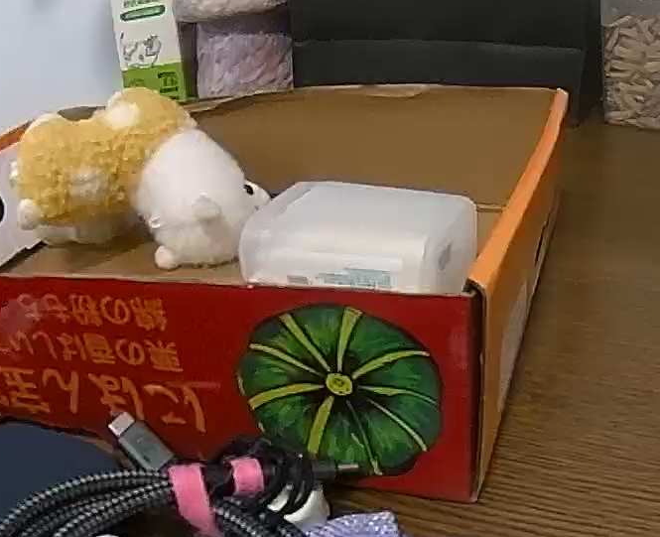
The distance from the camera to the box at pixel (149,363) is 0.22 metres.
The plush toy at pixel (129,175) appears at a camera distance of 0.38 metres.
The image puts the point at (182,374) at a depth of 0.22 metres.
From the viewpoint of this photo, the point at (14,528) is 0.17 metres away.
The point at (618,113) sits 0.55 metres from the camera.
Of the two, the point at (345,62) and the point at (508,174), the farther is the point at (345,62).
